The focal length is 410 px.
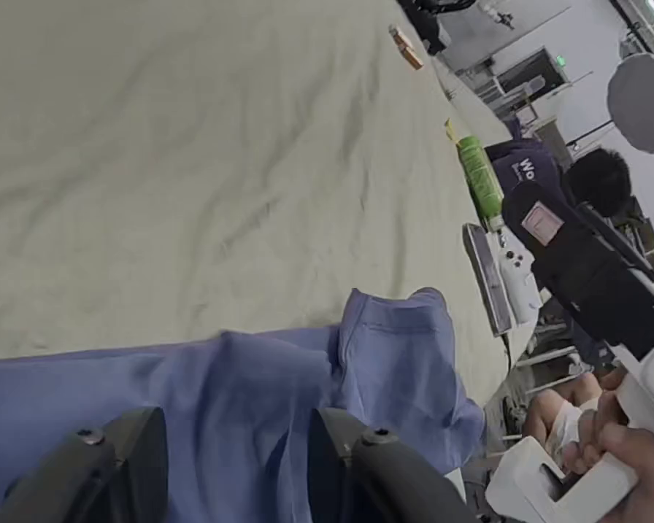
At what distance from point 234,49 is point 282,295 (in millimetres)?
214

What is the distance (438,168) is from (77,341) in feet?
1.84

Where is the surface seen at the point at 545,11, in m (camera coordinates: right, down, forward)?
(2.697, -2.778, 3.872)

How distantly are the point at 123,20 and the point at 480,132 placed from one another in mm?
1813

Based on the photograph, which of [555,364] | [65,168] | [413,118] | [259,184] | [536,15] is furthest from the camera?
[536,15]

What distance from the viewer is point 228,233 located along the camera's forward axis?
246mm

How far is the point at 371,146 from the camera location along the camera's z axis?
44.8 cm

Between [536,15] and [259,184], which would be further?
[536,15]

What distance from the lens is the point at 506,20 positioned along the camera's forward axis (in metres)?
3.84

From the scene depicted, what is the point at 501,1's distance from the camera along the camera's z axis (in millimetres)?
3758

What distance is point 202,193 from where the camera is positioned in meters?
0.24

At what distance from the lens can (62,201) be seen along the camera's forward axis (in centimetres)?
16.6

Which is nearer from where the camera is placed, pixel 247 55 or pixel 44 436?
pixel 44 436

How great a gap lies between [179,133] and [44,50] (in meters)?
0.10

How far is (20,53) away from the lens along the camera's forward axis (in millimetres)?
162

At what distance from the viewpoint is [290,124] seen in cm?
34.1

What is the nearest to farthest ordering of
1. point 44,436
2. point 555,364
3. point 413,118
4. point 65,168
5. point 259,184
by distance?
point 44,436, point 65,168, point 259,184, point 413,118, point 555,364

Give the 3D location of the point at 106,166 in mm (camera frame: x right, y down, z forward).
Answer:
(-114, -50, 192)

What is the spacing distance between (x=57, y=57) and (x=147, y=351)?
6.89 inches

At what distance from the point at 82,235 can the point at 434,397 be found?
26.3cm

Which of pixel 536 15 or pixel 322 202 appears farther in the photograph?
pixel 536 15

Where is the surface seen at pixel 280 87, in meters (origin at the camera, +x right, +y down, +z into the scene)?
(-0.038, -0.157, 0.351)

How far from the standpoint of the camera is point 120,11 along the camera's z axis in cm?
22.9
